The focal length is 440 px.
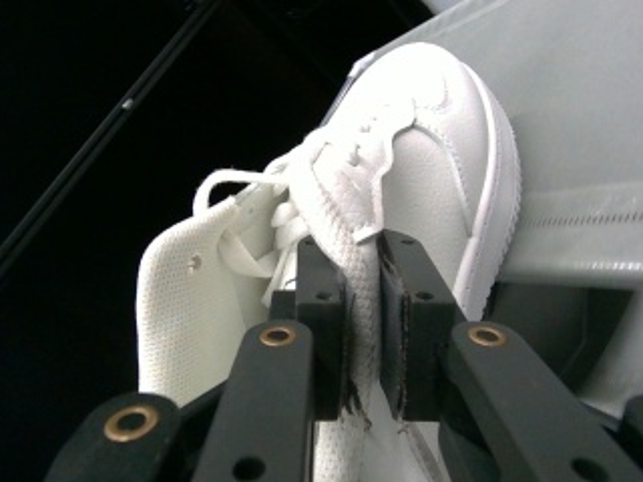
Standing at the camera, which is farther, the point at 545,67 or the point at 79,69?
the point at 79,69

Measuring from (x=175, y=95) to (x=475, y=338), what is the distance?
47.89 inches

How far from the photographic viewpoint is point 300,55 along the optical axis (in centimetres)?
129.8

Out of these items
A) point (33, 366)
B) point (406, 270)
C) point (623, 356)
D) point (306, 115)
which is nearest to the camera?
point (406, 270)

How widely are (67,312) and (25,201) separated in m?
0.270

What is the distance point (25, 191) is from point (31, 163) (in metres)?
0.065

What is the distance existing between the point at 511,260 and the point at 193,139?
1.115 meters

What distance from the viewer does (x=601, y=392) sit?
0.297 m

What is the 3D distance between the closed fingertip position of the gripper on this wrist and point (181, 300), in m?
0.048

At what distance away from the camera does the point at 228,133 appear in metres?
1.228

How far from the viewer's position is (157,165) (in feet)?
3.689

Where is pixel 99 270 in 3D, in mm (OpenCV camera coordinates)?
(-541, 71, 1058)

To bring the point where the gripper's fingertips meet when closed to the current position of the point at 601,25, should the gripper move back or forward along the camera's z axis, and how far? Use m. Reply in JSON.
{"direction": "forward", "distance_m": 0.119}

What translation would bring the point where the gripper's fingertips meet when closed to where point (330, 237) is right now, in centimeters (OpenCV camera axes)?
(-0.6, -0.7, -1.5)

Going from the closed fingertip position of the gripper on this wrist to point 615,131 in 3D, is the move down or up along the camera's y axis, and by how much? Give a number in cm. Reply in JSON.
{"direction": "up", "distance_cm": 5.3}

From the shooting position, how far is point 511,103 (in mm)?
249

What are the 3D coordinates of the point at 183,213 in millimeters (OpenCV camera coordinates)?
(-369, -73, 1168)

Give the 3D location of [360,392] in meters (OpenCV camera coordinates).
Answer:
(0.008, 0.031, 0.088)

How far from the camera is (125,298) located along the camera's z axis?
109.6cm

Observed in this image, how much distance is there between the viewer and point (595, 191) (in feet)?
0.575

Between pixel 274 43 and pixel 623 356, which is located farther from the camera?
pixel 274 43

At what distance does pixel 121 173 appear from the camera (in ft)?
3.526

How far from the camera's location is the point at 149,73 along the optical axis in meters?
1.099

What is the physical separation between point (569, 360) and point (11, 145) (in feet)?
3.653

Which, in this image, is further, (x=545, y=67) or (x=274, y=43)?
(x=274, y=43)

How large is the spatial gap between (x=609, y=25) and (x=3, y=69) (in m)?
1.139

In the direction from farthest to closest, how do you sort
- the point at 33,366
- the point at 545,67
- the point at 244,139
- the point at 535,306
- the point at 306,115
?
the point at 306,115, the point at 244,139, the point at 33,366, the point at 535,306, the point at 545,67
